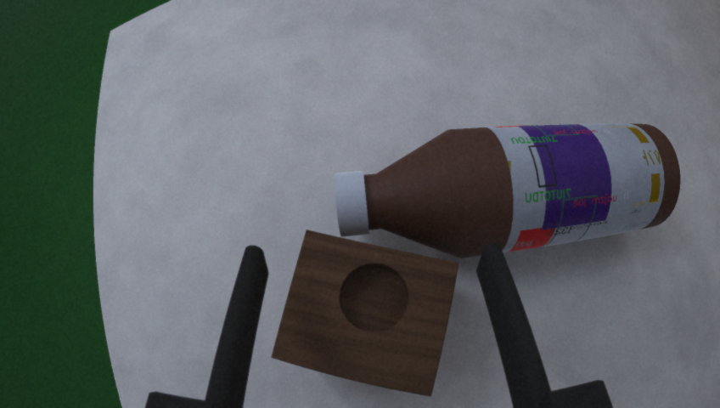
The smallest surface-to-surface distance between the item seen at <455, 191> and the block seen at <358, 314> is 0.6cm.
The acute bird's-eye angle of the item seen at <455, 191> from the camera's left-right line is 5 deg.
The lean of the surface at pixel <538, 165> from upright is 86 deg.
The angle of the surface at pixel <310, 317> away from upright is 90 deg.
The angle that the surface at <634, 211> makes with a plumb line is 36 deg.
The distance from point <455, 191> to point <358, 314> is 6.2cm.
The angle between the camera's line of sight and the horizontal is 69 deg.
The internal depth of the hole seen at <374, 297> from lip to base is 1.0cm.
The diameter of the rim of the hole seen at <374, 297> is 2.6cm.
